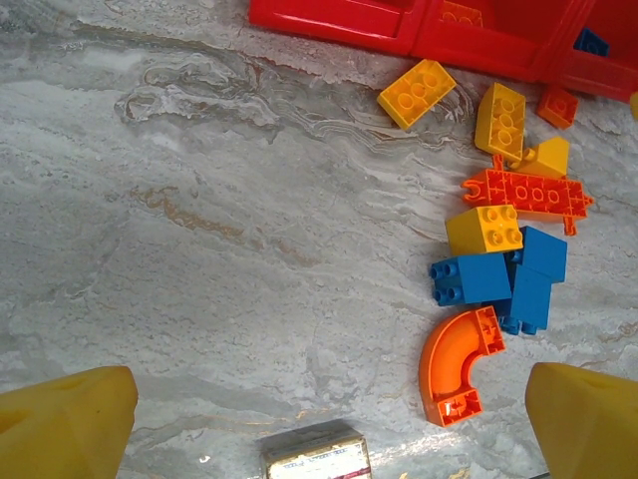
[request] From where the camera stands, is the curved red-orange brick @ (455,364) or the small printed card @ (317,457) closer?
[reply] the small printed card
[request] Is the point at (191,72) more distant from the camera than 60 cm? Reply YES or NO.
[reply] NO
[request] Answer this for the image: the point at (146,332) closer to the camera than the point at (262,16)? Reply YES or NO.
[reply] YES
[request] Depth estimate for the yellow square brick @ (485,230), please. (Unit: centimeters) No need to be exact.
[reply] 26 cm
[request] In this picture, how far from the camera is the point at (273,26)? (Unit: centimeters) No need to be exact.
[reply] 27 cm
[request] How far into the scene is the point at (274,150), counting from the camera? (Unit: centimeters) No need to be exact.
[reply] 27 cm
[request] For this image, determine the depth of the point at (239,313). (Unit: centimeters) No need to be exact.
[reply] 24 cm
